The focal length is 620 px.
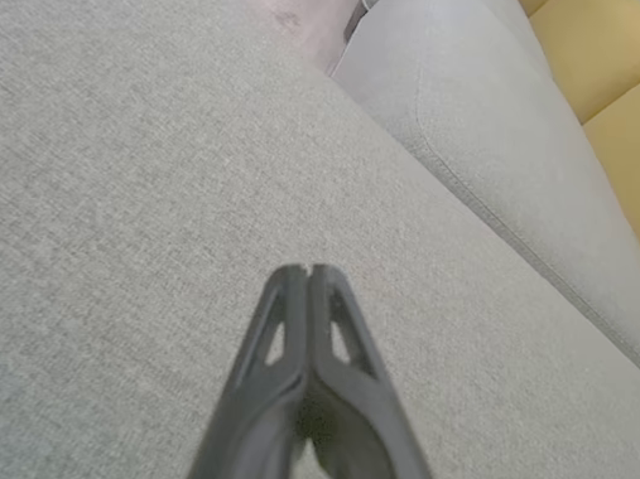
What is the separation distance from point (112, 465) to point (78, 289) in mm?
51

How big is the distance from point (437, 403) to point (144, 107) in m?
0.172

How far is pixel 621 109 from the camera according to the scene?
5.127ft

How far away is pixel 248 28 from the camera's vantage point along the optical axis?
38.0 cm

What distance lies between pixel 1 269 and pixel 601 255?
2.436ft

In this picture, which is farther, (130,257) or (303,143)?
(303,143)

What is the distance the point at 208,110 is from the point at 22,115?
0.303ft

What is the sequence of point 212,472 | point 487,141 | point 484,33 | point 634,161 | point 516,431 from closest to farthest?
1. point 212,472
2. point 516,431
3. point 487,141
4. point 484,33
5. point 634,161

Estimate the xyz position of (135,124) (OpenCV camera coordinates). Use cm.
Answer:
(-7.1, -4.5, 23.5)

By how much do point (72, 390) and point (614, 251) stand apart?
0.802 metres

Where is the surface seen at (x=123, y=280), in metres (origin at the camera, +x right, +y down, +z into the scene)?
(-0.061, 0.013, 0.189)

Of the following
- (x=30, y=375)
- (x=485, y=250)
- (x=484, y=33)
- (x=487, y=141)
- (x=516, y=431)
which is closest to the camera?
(x=30, y=375)

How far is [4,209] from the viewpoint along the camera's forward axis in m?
0.174

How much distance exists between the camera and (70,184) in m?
0.195

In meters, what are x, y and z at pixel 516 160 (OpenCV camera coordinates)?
(0.232, -0.094, 0.733)

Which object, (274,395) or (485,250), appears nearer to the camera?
(274,395)

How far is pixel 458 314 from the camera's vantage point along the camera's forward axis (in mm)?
322

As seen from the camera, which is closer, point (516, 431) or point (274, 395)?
point (274, 395)

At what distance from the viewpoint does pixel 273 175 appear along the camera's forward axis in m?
0.278

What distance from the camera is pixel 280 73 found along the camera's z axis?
14.29 inches

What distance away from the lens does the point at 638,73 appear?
1.631m

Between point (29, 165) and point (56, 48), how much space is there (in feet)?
0.214

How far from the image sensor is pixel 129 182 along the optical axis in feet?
0.702
